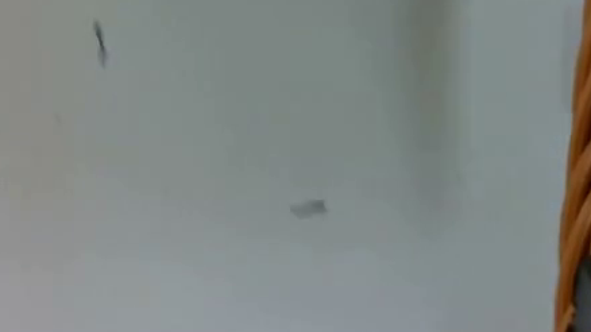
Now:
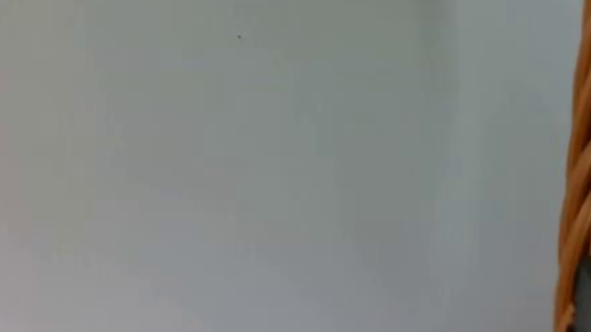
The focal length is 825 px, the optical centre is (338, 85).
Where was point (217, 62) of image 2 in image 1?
out of view
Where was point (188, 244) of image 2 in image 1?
out of view
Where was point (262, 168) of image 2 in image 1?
out of view
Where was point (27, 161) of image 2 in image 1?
out of view
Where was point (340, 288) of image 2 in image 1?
out of view
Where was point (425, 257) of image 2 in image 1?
out of view
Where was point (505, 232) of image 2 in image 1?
out of view
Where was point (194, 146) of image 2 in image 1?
out of view
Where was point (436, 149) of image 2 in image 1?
out of view
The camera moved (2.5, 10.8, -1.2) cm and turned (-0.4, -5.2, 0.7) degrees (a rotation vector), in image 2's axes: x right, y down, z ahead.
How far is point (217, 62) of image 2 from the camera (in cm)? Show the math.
Match in image 1: out of view, so can't triangulate
Estimated depth ≈ 31.6 cm
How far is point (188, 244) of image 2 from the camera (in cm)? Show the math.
Match in image 1: out of view, so can't triangulate
Estimated depth ≈ 32.4 cm
